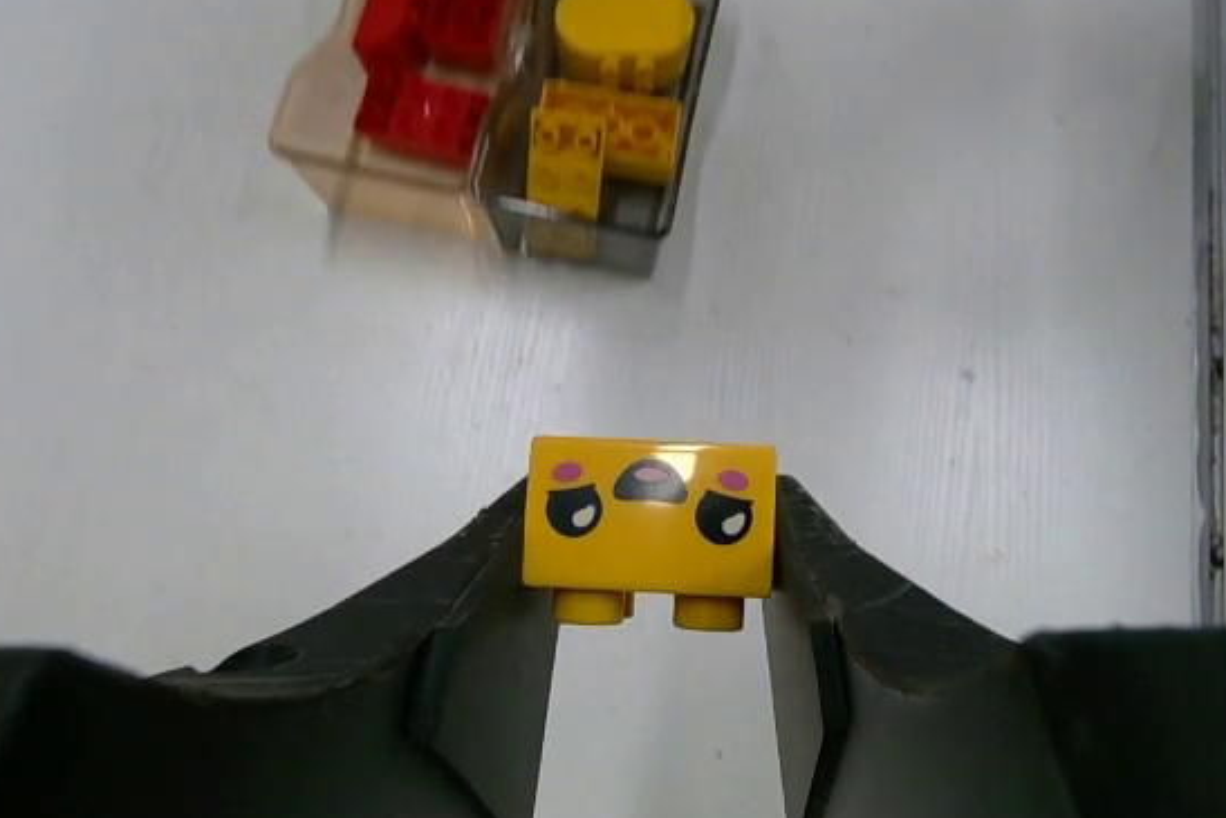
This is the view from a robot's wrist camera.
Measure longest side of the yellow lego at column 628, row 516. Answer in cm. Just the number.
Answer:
3.2
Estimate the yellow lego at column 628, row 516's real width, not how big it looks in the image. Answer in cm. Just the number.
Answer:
1.9
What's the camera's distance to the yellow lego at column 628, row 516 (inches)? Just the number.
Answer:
4.4
